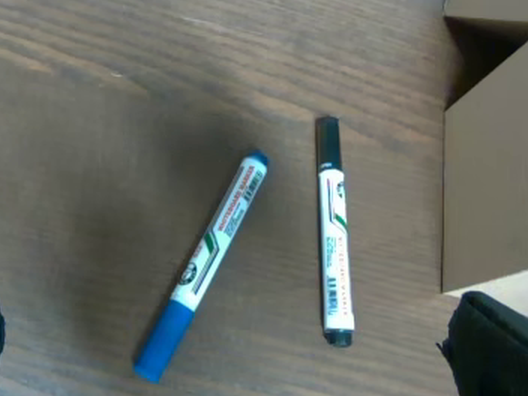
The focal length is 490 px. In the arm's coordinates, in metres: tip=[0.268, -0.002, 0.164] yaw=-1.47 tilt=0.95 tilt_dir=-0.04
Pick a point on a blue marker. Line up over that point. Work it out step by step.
Blue marker: at (177, 315)
Spot straight below the gripper: (153, 363)
Gap right in the picture ≈ 0.010 m
Gap up in the picture ≈ 0.023 m
Picture right, in the arm's axes = (cos(yaw), sin(yaw)) = (cos(-1.47), sin(-1.47)) = (0.101, -0.995)
Picture up, in the arm's axes = (-sin(yaw), cos(yaw)) = (0.995, 0.101)
Move = gap right · picture right + gap up · picture up = 0.010 · (0.101, -0.995) + 0.023 · (0.995, 0.101) = (0.024, -0.008) m
Target = tip + move = (0.268, -0.002) + (0.024, -0.008) = (0.292, -0.010) m
Distance to move = √(0.024² + (-0.008)²) = 0.025 m
Already lined up (within 0.02 m)? 0.025 ≥ 0.02, so no
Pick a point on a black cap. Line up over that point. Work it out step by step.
Black cap: at (327, 123)
Spot straight below the gripper: (153, 363)
Gap right in the picture ≈ 0.103 m
Gap up in the picture ≈ 0.146 m
Picture right, in the arm's axes = (cos(yaw), sin(yaw)) = (cos(-1.47), sin(-1.47)) = (0.101, -0.995)
Picture up, in the arm's axes = (-sin(yaw), cos(yaw)) = (0.995, 0.101)
Move = gap right · picture right + gap up · picture up = 0.103 · (0.101, -0.995) + 0.146 · (0.995, 0.101) = (0.156, -0.088) m
Target = tip + move = (0.268, -0.002) + (0.156, -0.088) = (0.424, -0.090) m
Distance to move = √(0.156² + (-0.088)²) = 0.179 m
Already lined up (within 0.02 m)? 0.179 ≥ 0.02, so no
